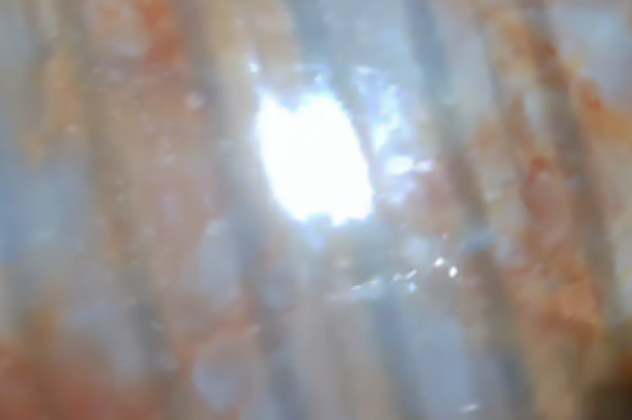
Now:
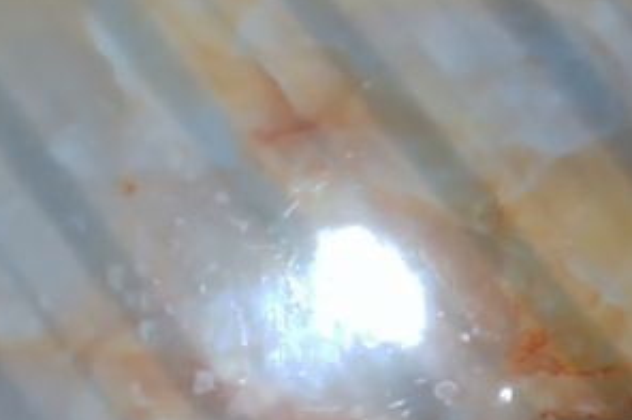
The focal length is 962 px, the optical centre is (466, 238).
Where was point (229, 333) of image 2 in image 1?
[579, 36]
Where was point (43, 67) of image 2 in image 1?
out of view
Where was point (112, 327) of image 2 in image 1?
[507, 0]
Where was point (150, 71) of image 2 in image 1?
out of view
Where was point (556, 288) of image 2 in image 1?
out of view
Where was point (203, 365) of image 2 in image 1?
[555, 49]
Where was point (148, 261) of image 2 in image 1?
out of view
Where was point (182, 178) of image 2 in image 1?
out of view
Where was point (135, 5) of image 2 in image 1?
out of view
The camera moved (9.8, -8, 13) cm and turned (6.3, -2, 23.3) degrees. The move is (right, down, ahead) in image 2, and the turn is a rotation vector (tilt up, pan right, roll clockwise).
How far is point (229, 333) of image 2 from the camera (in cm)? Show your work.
Same point in image 1: (579, 36)
Lens distortion: small
With the camera's turn undone = (579, 36) rotated by (-6.3, 2, -23.3) degrees = (543, 107)
Disparity in x = 543 - 229 = 314 px
Pixels from centre = 543 - 466 = 77 px
Depth = (focal length × move right - pixels from centre × move ahead) / disparity = (962 × 9.8 - 77 × 13) / 314 = (9427.6 - 1001) / 314 = 8426.6 / 314 = 26.8 cm
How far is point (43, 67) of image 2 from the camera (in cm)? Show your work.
Same point in image 1: out of view, so can't triangulate
Estimated depth ≈ 27.8 cm
